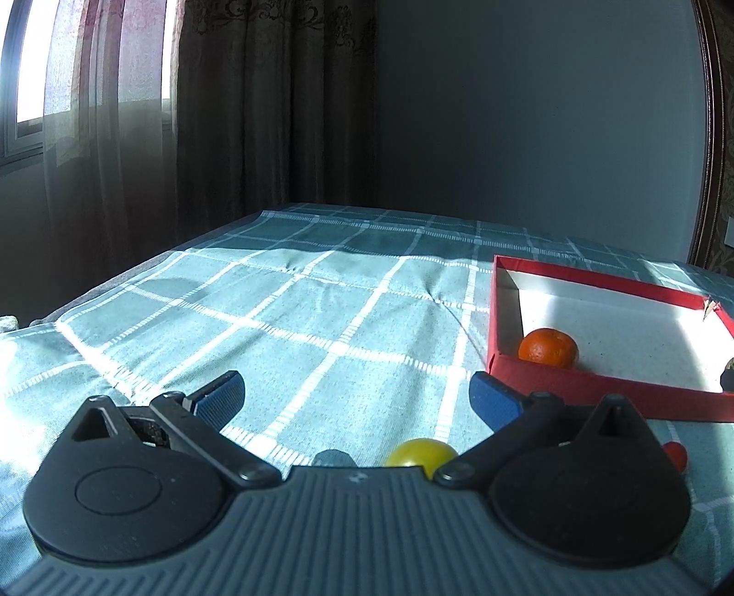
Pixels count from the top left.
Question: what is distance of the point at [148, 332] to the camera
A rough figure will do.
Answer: About 258 millimeters

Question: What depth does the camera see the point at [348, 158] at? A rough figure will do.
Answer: About 1200 millimeters

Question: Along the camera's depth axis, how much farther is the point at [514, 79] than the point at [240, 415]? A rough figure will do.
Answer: About 732 millimeters

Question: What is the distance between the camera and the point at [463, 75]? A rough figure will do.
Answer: About 1011 millimeters

